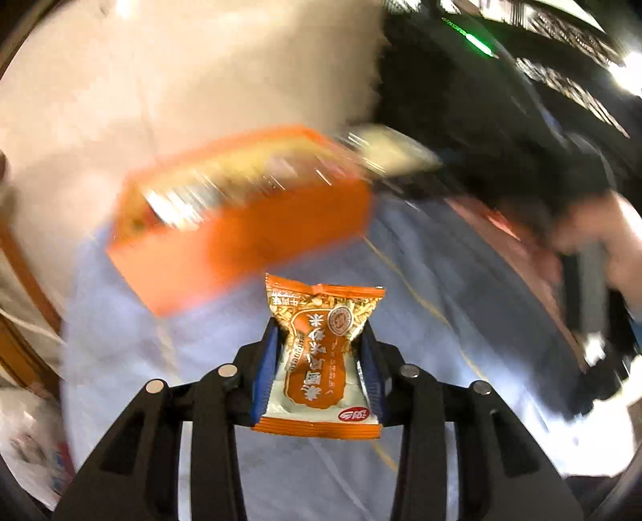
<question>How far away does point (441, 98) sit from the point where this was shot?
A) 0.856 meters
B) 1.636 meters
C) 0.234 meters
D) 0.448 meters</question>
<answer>D</answer>
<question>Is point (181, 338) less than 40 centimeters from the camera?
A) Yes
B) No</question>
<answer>A</answer>
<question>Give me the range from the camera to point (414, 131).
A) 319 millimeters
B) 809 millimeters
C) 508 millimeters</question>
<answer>C</answer>
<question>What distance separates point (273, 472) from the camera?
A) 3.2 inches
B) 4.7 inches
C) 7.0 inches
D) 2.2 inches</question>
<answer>C</answer>
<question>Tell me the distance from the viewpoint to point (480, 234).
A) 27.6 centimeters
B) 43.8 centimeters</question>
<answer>B</answer>
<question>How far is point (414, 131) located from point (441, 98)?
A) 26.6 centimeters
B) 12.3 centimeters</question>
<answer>B</answer>
